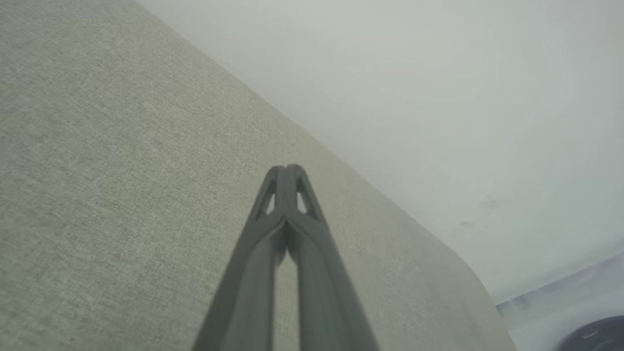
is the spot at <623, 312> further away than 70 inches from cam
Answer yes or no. No
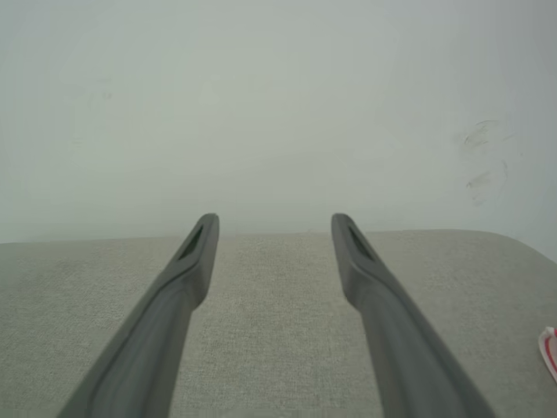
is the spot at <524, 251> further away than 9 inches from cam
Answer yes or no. Yes
